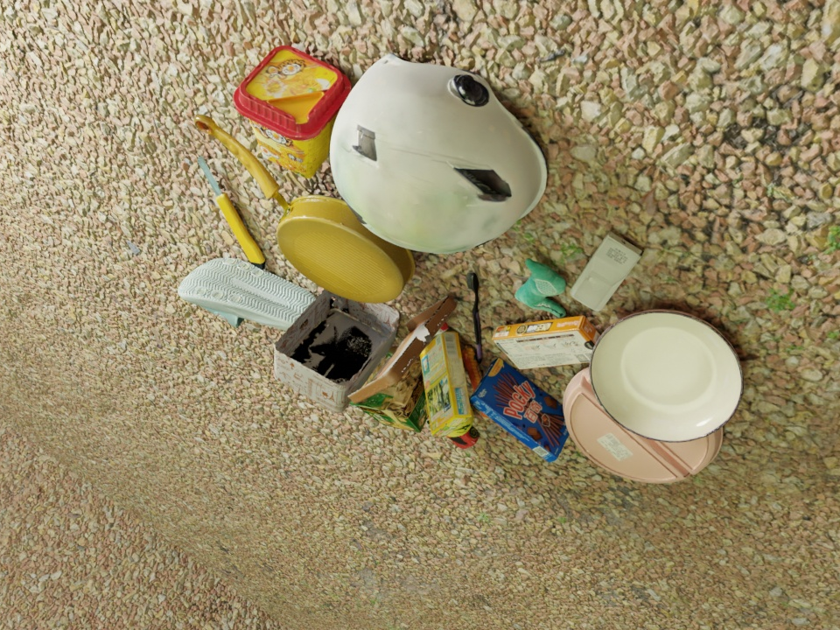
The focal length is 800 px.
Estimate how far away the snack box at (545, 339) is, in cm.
111.8
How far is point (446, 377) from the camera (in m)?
1.207
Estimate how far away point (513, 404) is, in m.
1.197
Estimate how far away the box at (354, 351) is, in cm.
120.2
